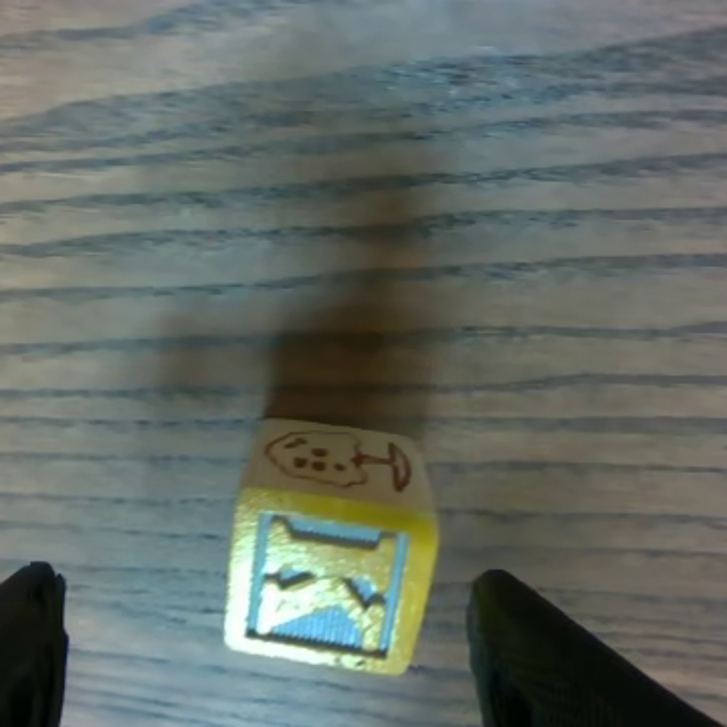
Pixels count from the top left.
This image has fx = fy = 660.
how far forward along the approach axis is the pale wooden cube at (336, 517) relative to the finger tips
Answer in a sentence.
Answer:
Measured along the approach axis, the fingertips are short of the pale wooden cube at (336, 517) by 0.3 inches.
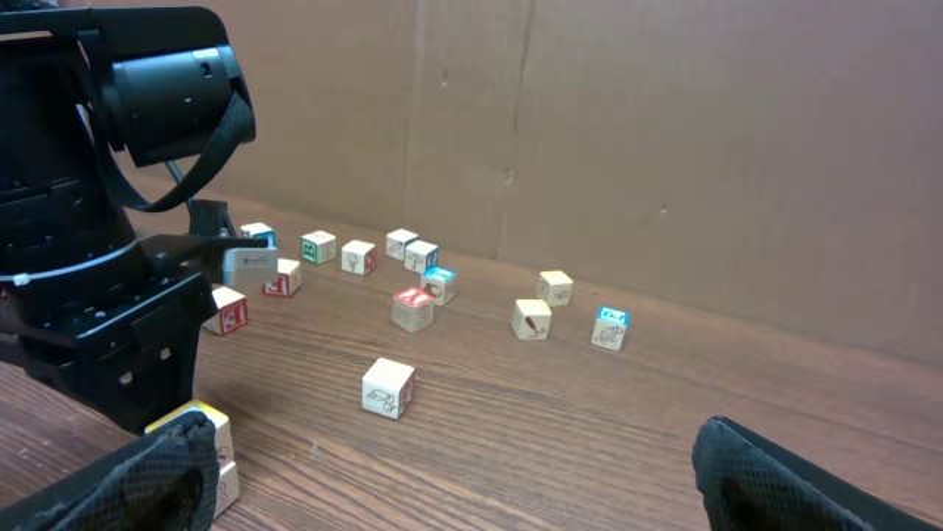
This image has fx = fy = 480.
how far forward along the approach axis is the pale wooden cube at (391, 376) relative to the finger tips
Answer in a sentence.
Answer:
Measured along the approach axis, the fingertips are short of the pale wooden cube at (391, 376) by 8.6 inches.
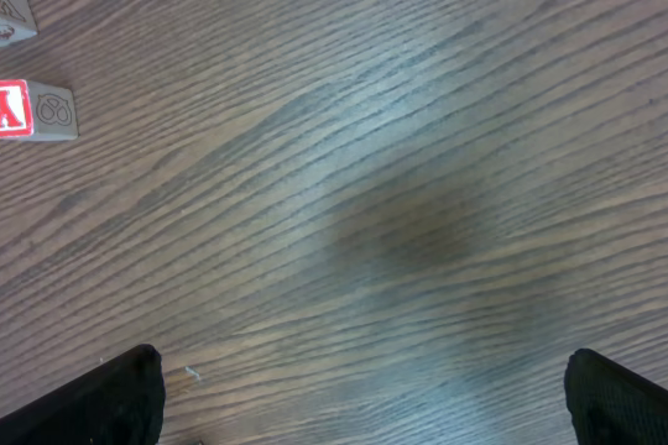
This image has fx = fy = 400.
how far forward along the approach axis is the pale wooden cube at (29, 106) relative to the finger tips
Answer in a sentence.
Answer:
Measured along the approach axis, the fingertips are short of the pale wooden cube at (29, 106) by 5.8 inches.
